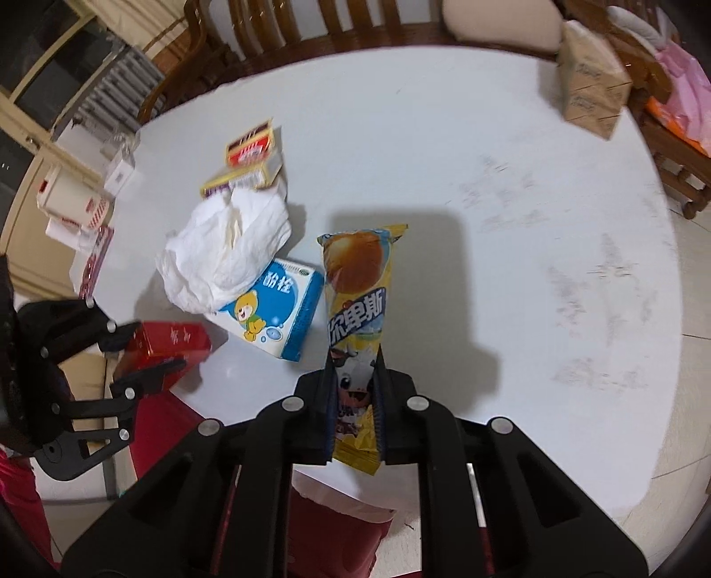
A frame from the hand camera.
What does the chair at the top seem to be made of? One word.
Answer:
Wood
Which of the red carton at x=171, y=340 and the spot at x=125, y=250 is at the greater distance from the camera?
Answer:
The spot at x=125, y=250.
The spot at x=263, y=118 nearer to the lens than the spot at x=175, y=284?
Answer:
Nope.
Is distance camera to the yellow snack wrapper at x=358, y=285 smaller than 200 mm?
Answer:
Yep.
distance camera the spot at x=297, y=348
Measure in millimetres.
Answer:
172 mm.
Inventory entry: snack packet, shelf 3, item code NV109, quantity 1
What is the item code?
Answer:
NV109
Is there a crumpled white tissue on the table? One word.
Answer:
Yes
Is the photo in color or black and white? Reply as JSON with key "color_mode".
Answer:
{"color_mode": "color"}
